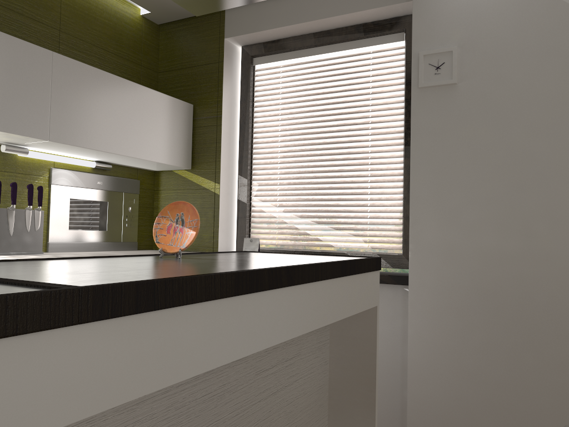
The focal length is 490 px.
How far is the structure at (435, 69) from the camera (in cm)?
243.3
